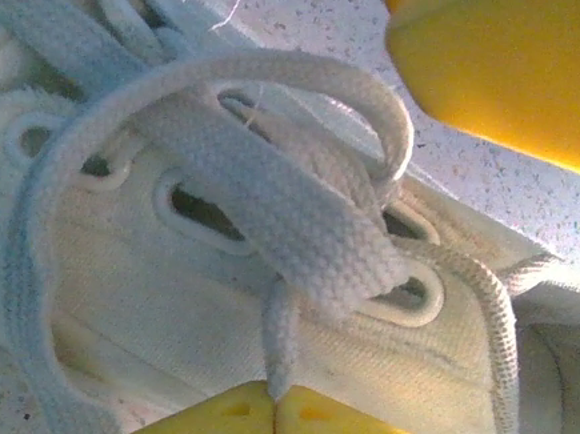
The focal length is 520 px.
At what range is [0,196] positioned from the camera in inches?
3.80

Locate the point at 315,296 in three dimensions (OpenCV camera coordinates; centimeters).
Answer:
(0.4, 1.2, 8.1)

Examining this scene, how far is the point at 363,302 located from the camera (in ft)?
0.300

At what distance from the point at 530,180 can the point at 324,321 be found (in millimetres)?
185

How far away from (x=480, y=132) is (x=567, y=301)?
0.266ft

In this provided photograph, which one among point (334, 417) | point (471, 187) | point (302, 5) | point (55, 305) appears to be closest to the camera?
point (334, 417)

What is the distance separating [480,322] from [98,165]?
0.249 ft

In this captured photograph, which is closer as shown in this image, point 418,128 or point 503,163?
point 418,128

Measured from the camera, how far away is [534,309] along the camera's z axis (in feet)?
0.439

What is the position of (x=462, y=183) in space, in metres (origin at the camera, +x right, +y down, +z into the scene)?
(0.072, -0.014, 0.221)

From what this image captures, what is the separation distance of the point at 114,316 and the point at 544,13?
3.57 inches

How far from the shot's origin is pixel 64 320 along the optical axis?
10.2 cm

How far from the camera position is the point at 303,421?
75 mm

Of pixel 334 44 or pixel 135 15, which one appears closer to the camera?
pixel 135 15

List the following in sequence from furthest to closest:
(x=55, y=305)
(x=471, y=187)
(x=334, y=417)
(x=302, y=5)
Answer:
(x=471, y=187)
(x=302, y=5)
(x=55, y=305)
(x=334, y=417)

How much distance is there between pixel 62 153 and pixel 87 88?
0.018m

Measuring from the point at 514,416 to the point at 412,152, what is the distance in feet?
0.437

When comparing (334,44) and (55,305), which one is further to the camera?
(334,44)

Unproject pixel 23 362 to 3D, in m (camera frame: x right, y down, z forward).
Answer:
(-0.054, 0.029, 0.101)

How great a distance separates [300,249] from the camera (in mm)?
81

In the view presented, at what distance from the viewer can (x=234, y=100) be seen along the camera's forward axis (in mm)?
105

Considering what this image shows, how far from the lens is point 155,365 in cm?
10.7

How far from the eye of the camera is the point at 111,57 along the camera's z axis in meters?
0.096
